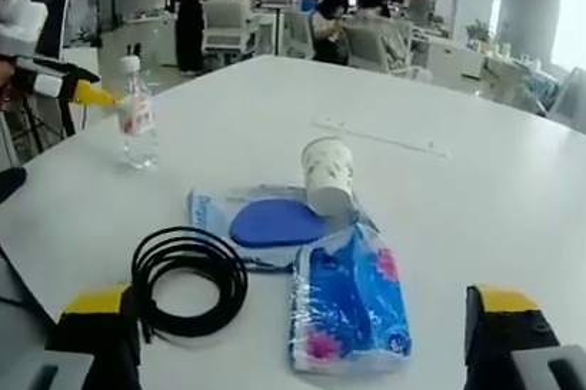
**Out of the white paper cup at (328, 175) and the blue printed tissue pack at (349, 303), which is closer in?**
the blue printed tissue pack

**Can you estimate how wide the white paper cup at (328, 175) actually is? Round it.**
0.06 meters

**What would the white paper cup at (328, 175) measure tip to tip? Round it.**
0.10 meters

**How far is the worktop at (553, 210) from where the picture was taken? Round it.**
0.40 meters

